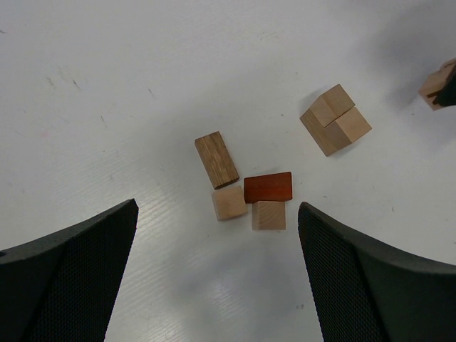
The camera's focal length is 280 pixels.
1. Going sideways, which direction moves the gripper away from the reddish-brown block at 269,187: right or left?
Left
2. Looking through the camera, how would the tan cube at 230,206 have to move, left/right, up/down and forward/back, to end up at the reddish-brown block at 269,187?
1.7 inches right / 0.7 inches up / 0.5 inches forward
